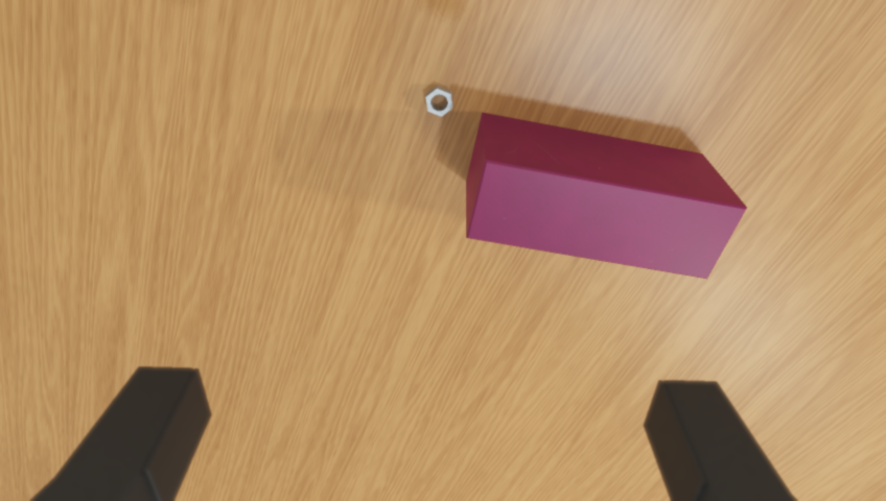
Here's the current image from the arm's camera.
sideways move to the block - Right by 55 mm
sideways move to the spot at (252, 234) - Left by 86 mm
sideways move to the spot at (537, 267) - Right by 47 mm
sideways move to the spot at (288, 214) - Left by 67 mm
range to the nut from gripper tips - 148 mm
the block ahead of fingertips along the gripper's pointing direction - 104 mm
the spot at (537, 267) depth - 266 mm
